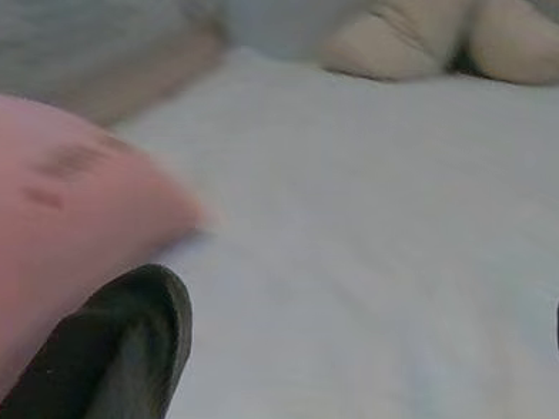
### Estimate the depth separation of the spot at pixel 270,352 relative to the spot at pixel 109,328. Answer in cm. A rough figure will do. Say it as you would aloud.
Twenty-eight centimetres.

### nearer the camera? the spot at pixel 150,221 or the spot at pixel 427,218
The spot at pixel 150,221.

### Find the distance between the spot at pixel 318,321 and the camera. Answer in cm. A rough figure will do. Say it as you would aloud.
Thirty-nine centimetres.

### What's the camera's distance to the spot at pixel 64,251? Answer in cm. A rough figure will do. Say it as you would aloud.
Thirty-two centimetres.

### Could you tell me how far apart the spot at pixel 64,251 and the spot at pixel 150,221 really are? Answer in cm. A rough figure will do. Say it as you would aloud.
Nine centimetres.

